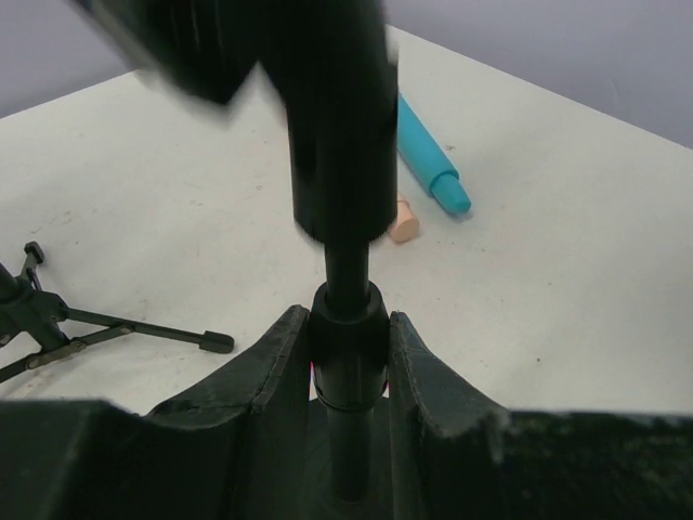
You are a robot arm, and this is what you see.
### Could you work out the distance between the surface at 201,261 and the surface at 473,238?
Approximately 22.6 cm.

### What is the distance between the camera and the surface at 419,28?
Approximately 70.5 cm.

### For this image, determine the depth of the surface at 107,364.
Approximately 32.4 cm.

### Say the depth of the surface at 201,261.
Approximately 38.4 cm.

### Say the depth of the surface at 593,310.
Approximately 34.4 cm.

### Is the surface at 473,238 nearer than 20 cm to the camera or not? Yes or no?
No.

